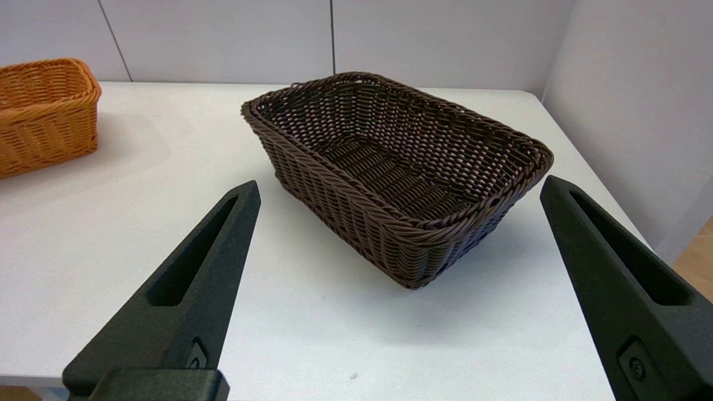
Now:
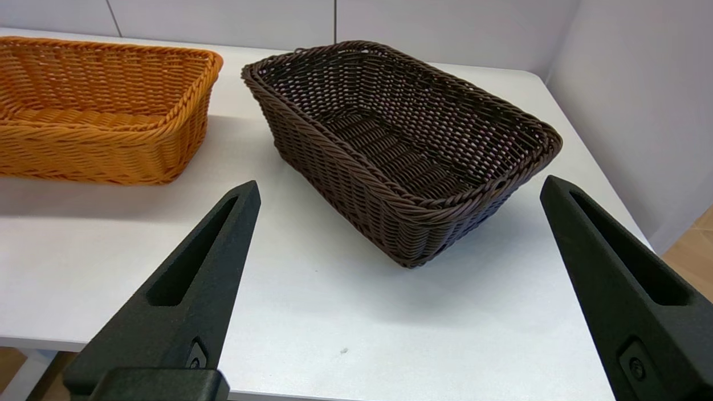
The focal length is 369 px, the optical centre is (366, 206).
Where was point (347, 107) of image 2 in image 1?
[345, 135]
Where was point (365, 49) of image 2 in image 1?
[358, 79]
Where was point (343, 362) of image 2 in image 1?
[351, 388]
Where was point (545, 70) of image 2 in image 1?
[540, 88]
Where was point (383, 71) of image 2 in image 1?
[377, 99]
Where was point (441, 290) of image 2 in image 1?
[446, 310]
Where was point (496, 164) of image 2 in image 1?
[491, 182]
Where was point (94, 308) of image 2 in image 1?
hidden
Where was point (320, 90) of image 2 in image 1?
[317, 121]
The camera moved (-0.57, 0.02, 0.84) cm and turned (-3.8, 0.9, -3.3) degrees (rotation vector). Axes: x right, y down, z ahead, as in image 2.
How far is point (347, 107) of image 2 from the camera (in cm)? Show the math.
Match in image 1: (345, 135)
Lens distortion: small
Corrected for the turn = (345, 135) rotated by (3.8, -0.9, 3.3) degrees = (344, 108)
Parallax in x = 344 - 347 = -3 px, too small to triangulate
Estimated depth ~ 56.0 cm
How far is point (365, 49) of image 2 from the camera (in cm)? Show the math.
Match in image 1: (358, 79)
Lens distortion: small
Corrected for the turn = (358, 79) rotated by (3.8, -0.9, 3.3) degrees = (360, 50)
Parallax in x = 360 - 365 = -5 px, too small to triangulate
Estimated depth ~ 53.4 cm
